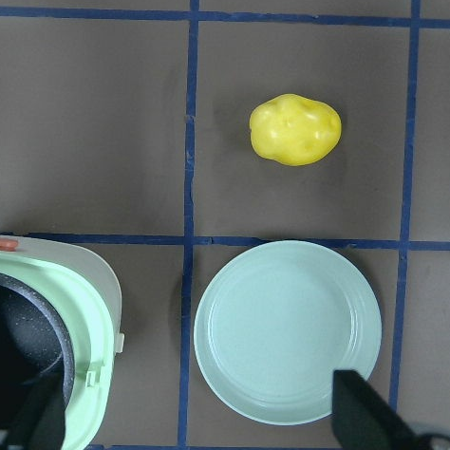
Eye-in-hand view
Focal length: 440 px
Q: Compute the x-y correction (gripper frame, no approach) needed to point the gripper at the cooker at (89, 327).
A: Left 64 mm; down 29 mm.
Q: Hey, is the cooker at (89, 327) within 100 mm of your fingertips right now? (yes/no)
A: No.
